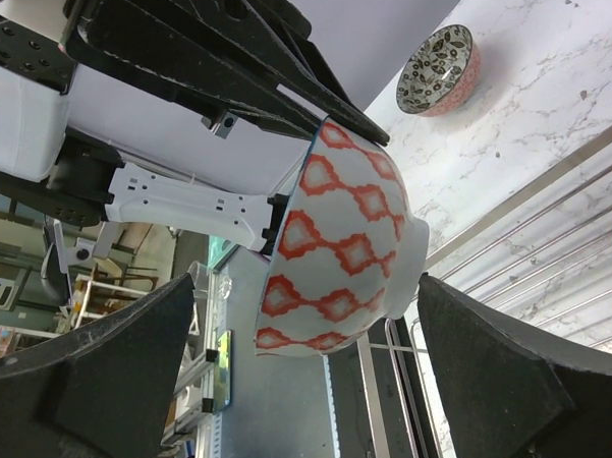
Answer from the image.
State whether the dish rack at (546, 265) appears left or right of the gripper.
Right

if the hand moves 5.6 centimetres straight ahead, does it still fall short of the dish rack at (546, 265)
Yep

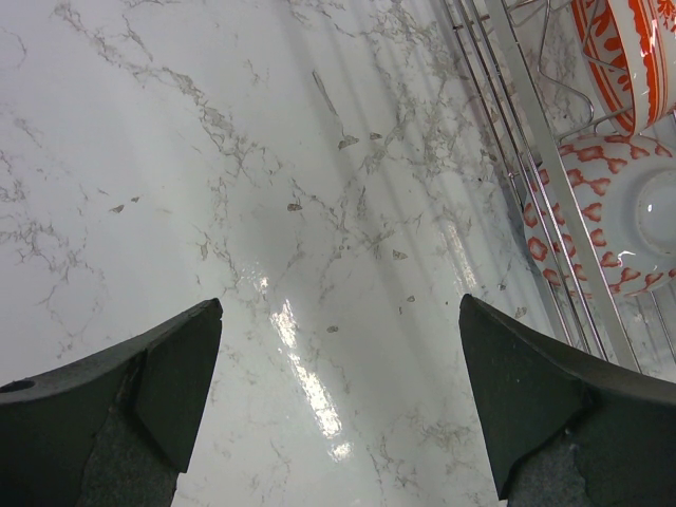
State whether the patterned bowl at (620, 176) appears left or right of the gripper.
Right

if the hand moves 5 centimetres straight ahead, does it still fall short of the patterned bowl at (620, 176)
Yep

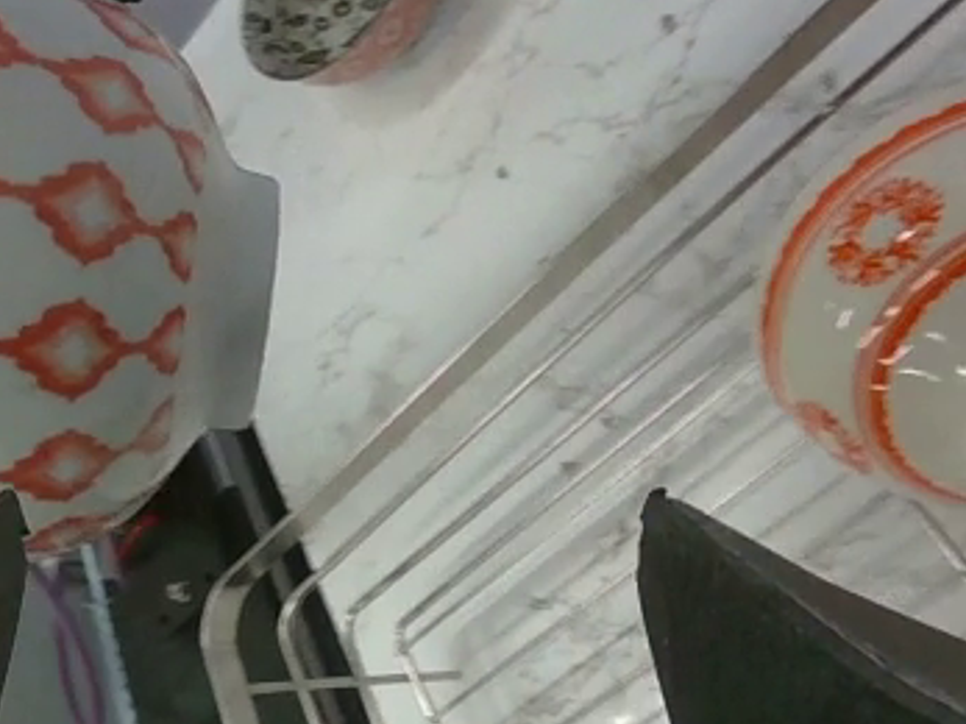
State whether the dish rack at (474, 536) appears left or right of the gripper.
Right

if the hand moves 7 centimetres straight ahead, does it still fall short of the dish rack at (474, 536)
Yep

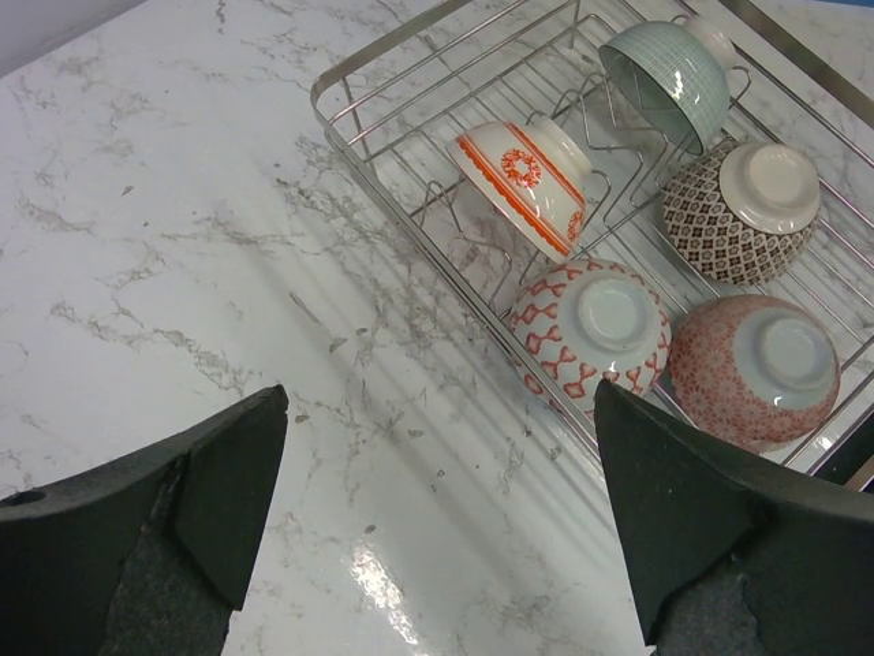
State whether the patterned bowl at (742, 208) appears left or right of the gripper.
Right

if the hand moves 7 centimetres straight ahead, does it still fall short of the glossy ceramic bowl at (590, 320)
Yep

